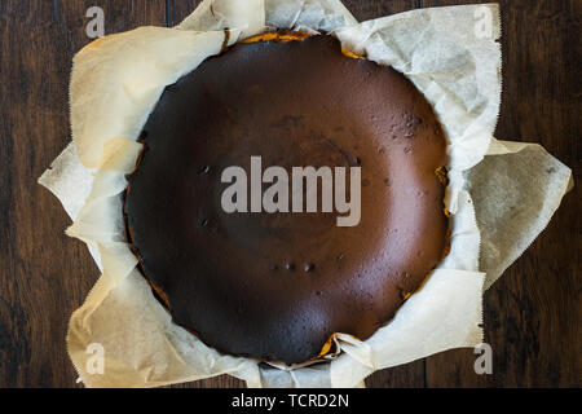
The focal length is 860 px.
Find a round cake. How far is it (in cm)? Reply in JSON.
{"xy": [285, 249], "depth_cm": 59.9}
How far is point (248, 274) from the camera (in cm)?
59.9
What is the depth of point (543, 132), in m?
0.659
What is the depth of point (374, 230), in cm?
60.0
